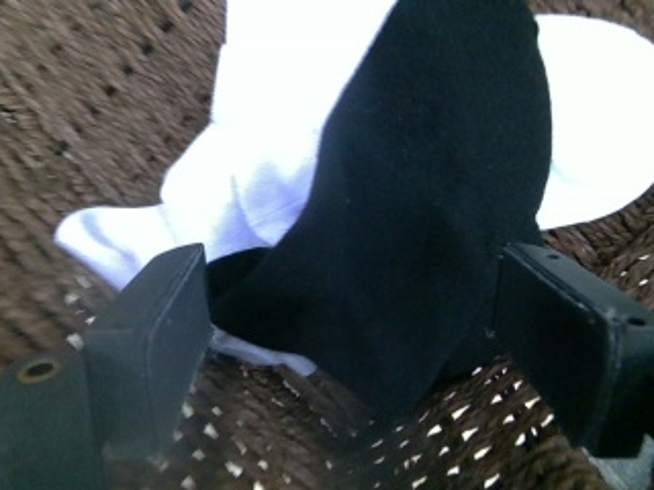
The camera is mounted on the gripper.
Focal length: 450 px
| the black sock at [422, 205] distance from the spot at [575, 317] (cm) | 6.7 |
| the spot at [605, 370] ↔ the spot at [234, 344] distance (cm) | 13.2 |
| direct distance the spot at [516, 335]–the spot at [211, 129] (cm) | 12.6 |
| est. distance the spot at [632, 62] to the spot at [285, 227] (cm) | 13.3 |
